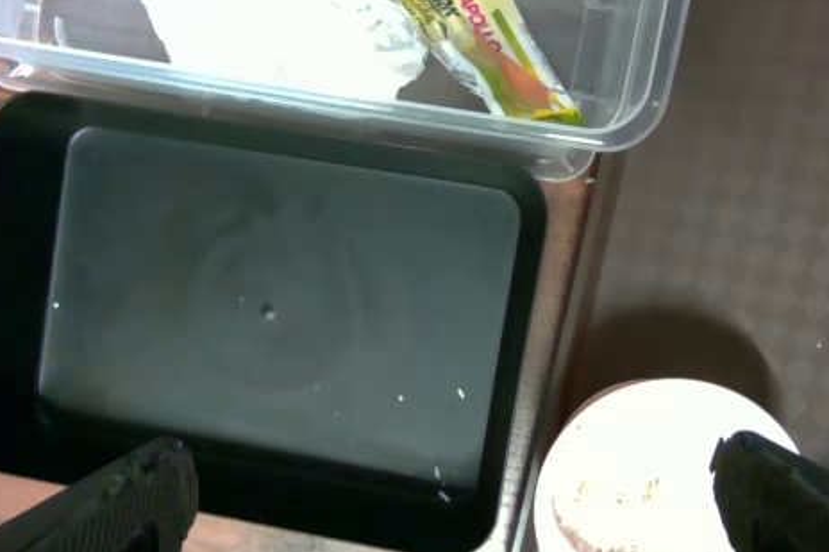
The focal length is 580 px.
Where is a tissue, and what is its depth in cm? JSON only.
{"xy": [276, 15], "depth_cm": 27.2}
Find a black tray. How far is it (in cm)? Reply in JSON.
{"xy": [252, 286], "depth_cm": 31.0}
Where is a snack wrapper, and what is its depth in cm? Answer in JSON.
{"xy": [458, 2], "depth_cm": 27.7}
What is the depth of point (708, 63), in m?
0.289
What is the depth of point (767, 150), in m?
0.289
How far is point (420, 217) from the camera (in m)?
0.302
